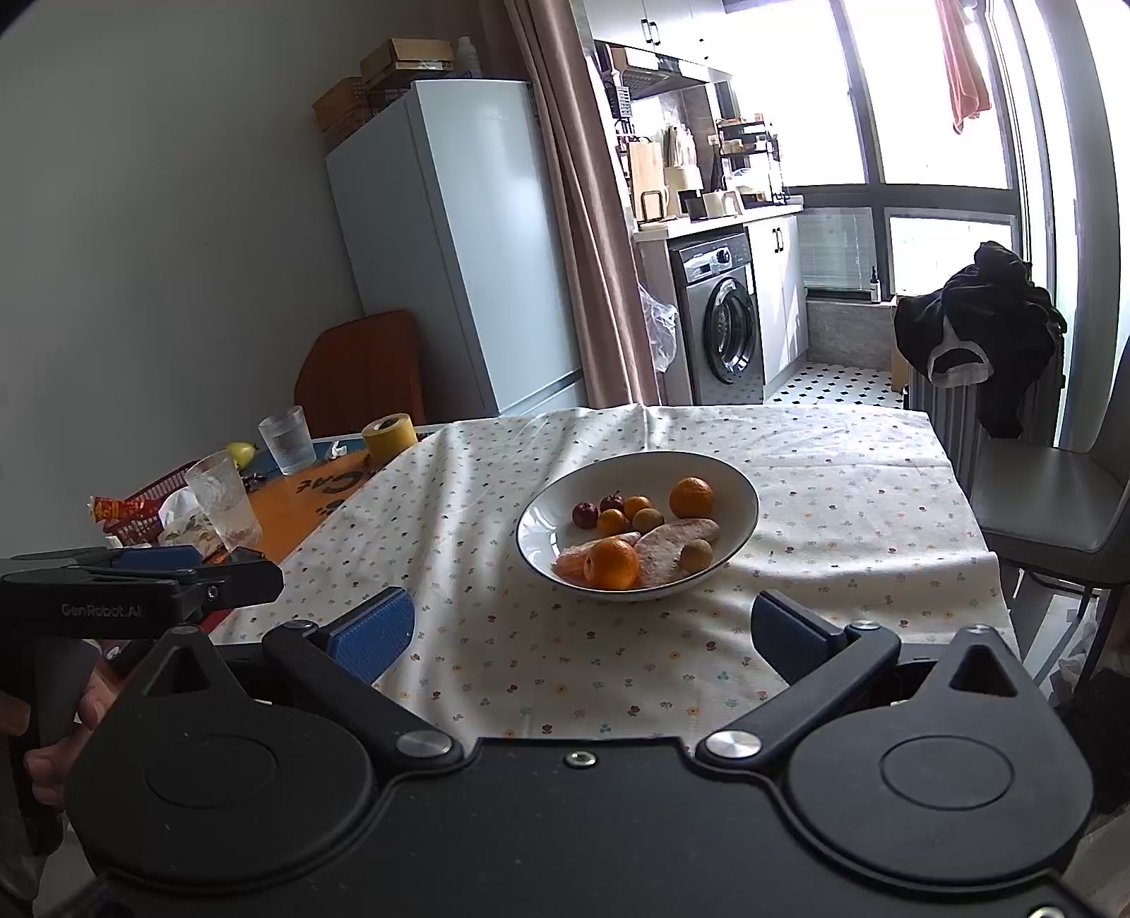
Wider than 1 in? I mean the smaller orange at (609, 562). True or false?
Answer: true
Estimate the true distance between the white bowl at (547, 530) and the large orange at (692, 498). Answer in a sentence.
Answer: The Euclidean distance from the white bowl at (547, 530) to the large orange at (692, 498) measures 5.2 in.
